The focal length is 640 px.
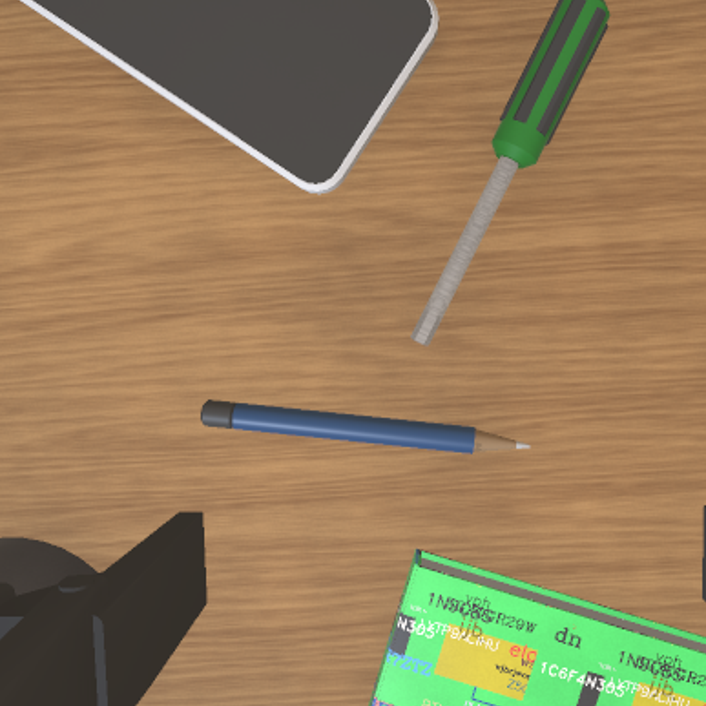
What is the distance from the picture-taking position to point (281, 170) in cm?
20.5

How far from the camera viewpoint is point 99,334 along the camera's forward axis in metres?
0.22

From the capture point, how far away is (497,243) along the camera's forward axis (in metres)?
0.20

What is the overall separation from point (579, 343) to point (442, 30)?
0.11m

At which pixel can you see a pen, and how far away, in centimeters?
(353, 427), 20.7 centimeters

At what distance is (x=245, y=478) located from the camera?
221 mm

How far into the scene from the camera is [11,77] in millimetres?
221

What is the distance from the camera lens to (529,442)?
0.21 metres

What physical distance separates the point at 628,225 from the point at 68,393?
19.4cm

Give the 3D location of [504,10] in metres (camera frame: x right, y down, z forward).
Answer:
(0.049, -0.110, 0.200)

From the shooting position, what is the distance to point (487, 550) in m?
0.21

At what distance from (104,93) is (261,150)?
0.192 feet

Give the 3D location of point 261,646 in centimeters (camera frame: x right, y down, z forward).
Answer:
(-3.0, 9.9, 22.5)

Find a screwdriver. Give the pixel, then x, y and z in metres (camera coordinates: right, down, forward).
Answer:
[526, 126], at (0.052, -0.067, 0.186)

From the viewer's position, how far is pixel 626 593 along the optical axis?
20.8 centimetres
